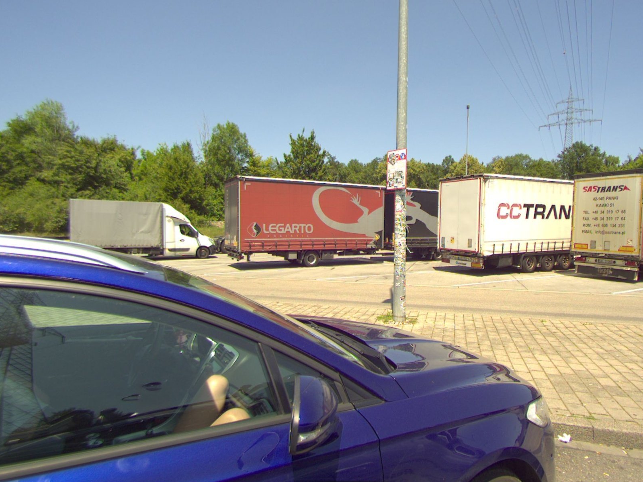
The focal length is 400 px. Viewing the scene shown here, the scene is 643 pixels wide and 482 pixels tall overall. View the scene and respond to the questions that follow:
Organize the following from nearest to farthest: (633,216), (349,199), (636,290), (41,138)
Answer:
(636,290) → (633,216) → (349,199) → (41,138)

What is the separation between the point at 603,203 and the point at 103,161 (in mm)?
41839

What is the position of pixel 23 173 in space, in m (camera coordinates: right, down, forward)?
(-34.31, -7.47, 48.33)

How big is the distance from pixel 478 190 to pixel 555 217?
5133 millimetres

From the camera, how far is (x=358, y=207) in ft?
66.8

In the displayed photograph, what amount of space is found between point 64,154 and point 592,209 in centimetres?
4243

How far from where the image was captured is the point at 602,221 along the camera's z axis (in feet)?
47.8

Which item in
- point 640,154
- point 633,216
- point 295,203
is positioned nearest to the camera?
point 633,216

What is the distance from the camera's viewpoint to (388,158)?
6519 millimetres

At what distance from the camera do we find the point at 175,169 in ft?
125

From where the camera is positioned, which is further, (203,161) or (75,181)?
(203,161)

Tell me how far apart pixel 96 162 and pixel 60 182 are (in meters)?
3.45

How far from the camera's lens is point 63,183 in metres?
38.0

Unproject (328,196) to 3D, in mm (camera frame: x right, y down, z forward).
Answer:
(355, -2096, 19486)

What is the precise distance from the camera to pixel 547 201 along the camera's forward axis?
56.7 ft

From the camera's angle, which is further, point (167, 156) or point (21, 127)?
point (21, 127)

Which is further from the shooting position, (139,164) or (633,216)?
(139,164)

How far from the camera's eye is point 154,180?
133 feet

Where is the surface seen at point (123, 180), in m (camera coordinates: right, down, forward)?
(-19.15, -5.68, 39.86)

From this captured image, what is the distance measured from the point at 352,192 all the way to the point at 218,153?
2487 centimetres

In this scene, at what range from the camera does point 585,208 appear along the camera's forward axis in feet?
49.7

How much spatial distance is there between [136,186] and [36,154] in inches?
628

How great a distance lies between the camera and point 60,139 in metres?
46.8
